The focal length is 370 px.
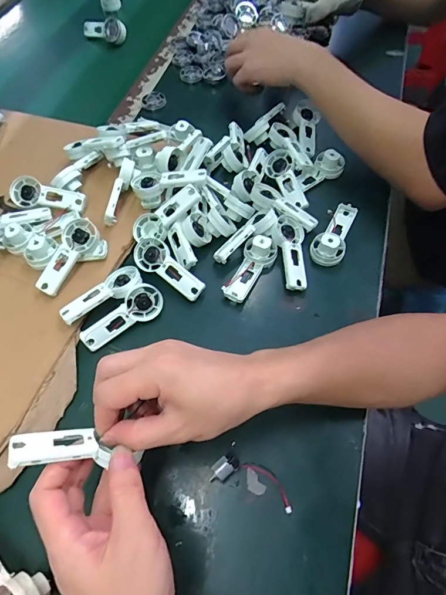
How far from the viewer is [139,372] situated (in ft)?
0.847

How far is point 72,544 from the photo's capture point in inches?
8.91

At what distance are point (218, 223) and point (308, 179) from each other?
0.163m

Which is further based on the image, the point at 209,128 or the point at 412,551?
the point at 209,128

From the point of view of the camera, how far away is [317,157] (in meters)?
0.526

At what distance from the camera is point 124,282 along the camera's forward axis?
0.417 m

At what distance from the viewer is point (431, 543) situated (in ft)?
1.375

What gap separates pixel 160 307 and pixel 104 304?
0.061m

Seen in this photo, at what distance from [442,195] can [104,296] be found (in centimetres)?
41.0

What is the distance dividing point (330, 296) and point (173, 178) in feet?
0.771

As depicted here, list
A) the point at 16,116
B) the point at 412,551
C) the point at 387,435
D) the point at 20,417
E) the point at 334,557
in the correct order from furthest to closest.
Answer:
1. the point at 16,116
2. the point at 387,435
3. the point at 412,551
4. the point at 20,417
5. the point at 334,557

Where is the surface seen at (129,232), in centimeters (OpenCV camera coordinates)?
(-11.6, -8.0, 46.3)

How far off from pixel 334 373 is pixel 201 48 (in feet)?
2.034

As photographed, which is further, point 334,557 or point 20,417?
point 20,417

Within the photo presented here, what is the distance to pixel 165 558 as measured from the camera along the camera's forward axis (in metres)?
0.229

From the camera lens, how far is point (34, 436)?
264mm

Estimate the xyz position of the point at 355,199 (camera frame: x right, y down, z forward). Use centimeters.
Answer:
(16.8, -12.4, 47.6)

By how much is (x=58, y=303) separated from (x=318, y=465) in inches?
12.56

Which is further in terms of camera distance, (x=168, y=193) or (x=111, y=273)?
(x=168, y=193)

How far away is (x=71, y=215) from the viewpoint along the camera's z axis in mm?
469

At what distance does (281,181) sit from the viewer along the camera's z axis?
496 millimetres

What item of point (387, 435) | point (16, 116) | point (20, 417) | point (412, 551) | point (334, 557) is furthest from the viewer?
point (16, 116)

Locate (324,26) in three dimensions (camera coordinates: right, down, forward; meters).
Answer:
(0.171, -0.458, 0.632)
